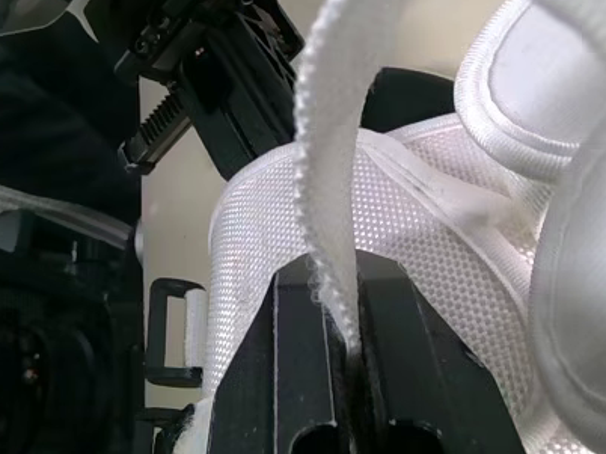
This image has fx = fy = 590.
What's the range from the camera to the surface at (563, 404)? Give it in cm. 8.8 cm
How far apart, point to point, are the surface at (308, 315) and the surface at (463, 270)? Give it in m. 0.046 m
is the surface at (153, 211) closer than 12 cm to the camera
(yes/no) no
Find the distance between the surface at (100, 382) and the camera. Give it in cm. 33.9 cm
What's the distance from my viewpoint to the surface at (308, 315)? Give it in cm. 7.0 cm
